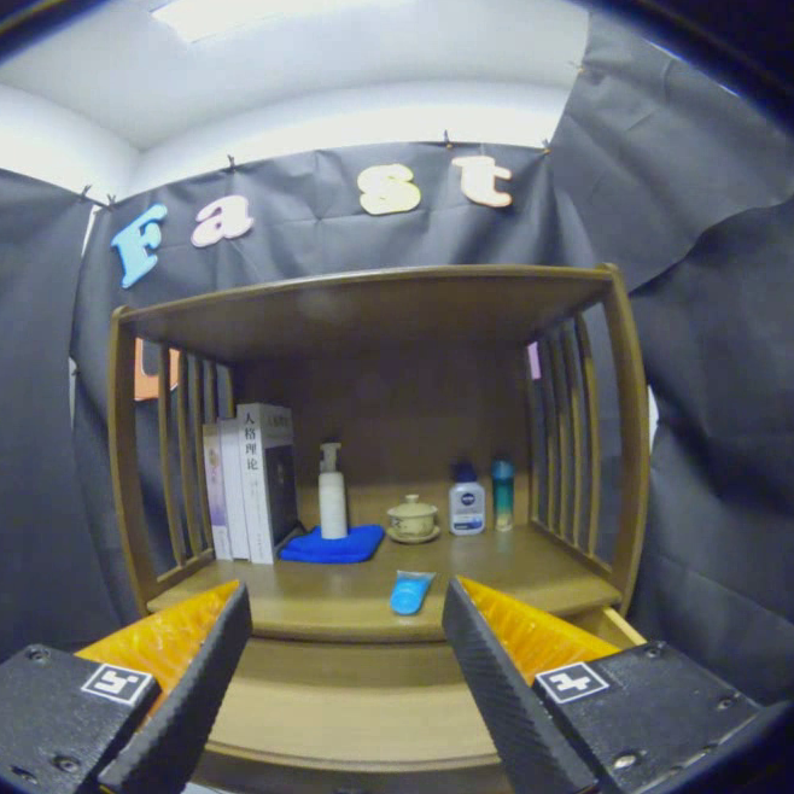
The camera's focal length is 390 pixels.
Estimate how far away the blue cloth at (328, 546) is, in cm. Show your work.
Physical size ≈ 15.7 cm
Opposite edges: (281, 550), (381, 542)
Apparent size = √((381 − 281)² + (550 − 542)²) = 100 px
Distance from the camera = focal length × physical size ÷ apparent size = 390 × 15.7 ÷ 100 = 61.2 cm
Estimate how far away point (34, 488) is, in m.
0.837
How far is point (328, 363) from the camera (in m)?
0.707
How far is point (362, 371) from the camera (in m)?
0.700
